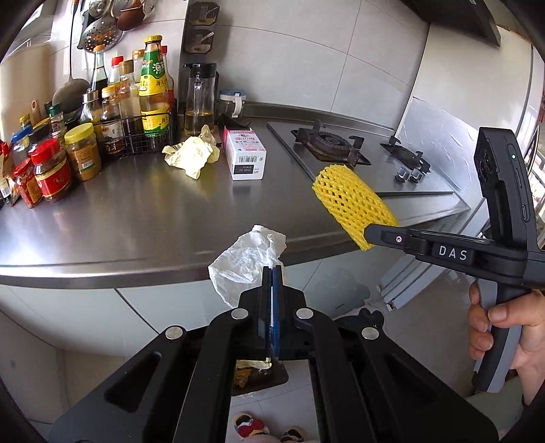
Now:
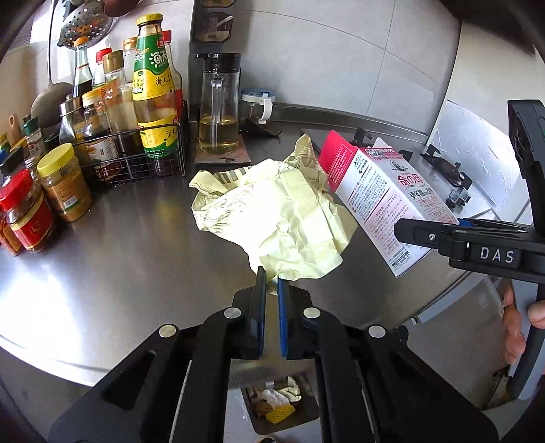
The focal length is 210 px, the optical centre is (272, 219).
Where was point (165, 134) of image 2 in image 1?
[160, 120]
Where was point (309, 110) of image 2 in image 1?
[278, 107]
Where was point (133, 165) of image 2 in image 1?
[135, 142]
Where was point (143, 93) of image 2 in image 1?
[146, 91]
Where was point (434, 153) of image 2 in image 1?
[395, 143]
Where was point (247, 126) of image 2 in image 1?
[223, 119]
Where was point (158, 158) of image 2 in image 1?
[154, 138]
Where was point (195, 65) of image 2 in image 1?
[184, 70]
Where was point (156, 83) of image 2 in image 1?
[156, 85]
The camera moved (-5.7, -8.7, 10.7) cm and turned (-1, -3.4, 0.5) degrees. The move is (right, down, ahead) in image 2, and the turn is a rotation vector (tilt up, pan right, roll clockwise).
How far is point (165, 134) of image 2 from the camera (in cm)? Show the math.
Match in image 1: (160, 120)
Lens distortion: too large to triangulate
Depth ~ 26.8 cm
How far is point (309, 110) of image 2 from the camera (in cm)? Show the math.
Match in image 1: (278, 107)
Lens distortion: too large to triangulate
Depth ~ 57.7 cm
